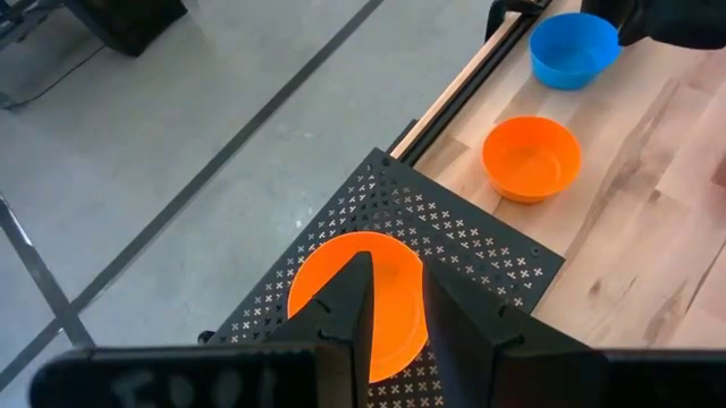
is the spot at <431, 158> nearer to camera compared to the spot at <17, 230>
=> yes
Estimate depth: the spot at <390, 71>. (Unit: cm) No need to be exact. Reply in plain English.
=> 175 centimeters from the camera.
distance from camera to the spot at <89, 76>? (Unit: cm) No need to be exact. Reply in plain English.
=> It's about 223 centimeters away.
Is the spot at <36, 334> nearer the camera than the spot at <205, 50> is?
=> yes
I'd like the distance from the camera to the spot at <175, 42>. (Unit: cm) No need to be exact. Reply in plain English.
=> Maybe 220 centimeters.
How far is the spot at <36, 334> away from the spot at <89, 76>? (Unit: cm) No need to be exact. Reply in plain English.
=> Straight line: 155 centimeters.
